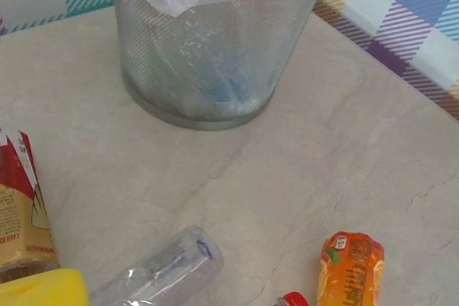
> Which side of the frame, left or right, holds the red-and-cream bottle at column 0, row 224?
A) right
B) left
B
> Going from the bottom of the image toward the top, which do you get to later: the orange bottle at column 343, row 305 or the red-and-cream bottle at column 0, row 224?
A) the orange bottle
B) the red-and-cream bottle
B
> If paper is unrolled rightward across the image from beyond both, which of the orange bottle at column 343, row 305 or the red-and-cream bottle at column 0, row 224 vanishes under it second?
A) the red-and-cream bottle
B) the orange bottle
B
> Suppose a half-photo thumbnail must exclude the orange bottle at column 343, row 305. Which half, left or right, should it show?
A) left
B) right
A
